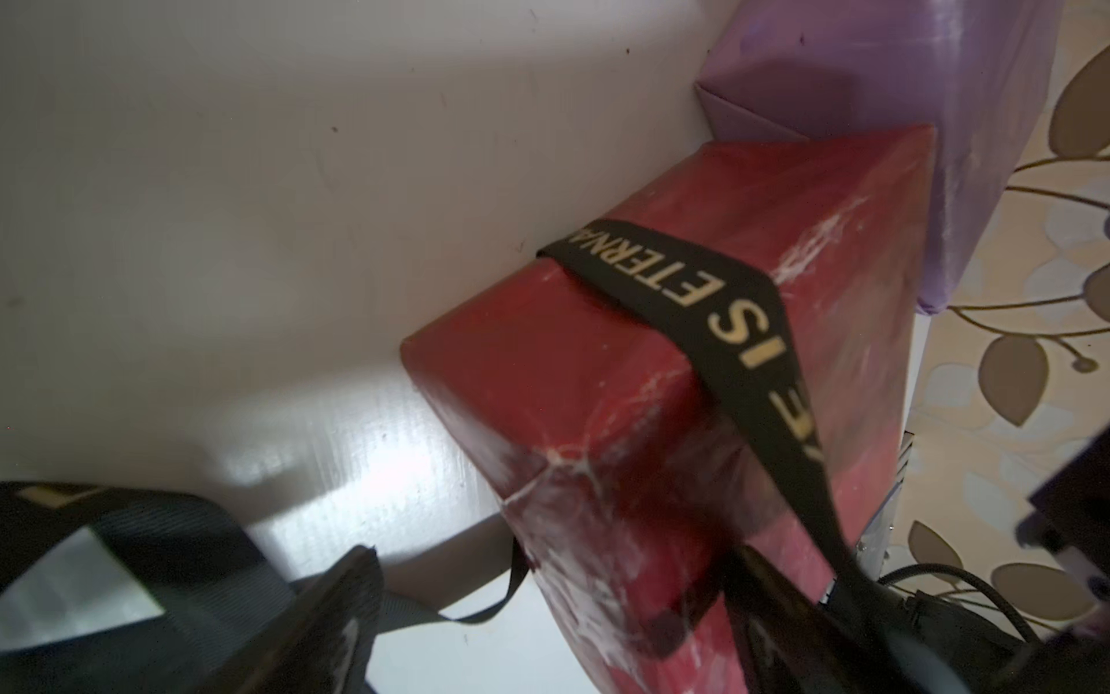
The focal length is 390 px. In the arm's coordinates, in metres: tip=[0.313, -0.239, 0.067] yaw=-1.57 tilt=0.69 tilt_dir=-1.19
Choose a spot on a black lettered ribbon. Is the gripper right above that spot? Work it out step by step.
Black lettered ribbon: pixel (707, 294)
Going straight down, the gripper lands at: (554, 565)
Offset right in the picture ≈ 0.025 m
Offset up in the picture ≈ 0.062 m
Picture right, in the arm's axes = (cos(yaw), sin(yaw)) = (cos(-1.57), sin(-1.57)) = (0.001, -1.000)
Picture up, in the arm's axes = (-sin(yaw), cos(yaw)) = (1.000, 0.001)
Move = offset right × picture right + offset up × picture up = 0.025 × (0.001, -1.000) + 0.062 × (1.000, 0.001) = (0.062, -0.025) m
Goal = tip + move = (0.313, -0.239) + (0.062, -0.025) = (0.375, -0.264) m
Length of the move = √(0.062² + (-0.025)²) = 0.067 m
Lined up (within 0.02 m)? 0.067 ≥ 0.02, so no
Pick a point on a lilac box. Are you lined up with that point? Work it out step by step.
Lilac box: pixel (872, 72)
Going straight down, the gripper lands at: (554, 565)
Offset right in the picture ≈ 0.100 m
Offset up in the picture ≈ 0.117 m
Picture right, in the arm's axes = (cos(yaw), sin(yaw)) = (cos(-1.57), sin(-1.57)) = (0.001, -1.000)
Picture up, in the arm's axes = (-sin(yaw), cos(yaw)) = (1.000, 0.001)
Move = offset right × picture right + offset up × picture up = 0.100 × (0.001, -1.000) + 0.117 × (1.000, 0.001) = (0.117, -0.100) m
Goal = tip + move = (0.313, -0.239) + (0.117, -0.100) = (0.430, -0.339) m
Length of the move = √(0.117² + (-0.100)²) = 0.154 m
Lined up (within 0.02 m)? 0.154 ≥ 0.02, so no
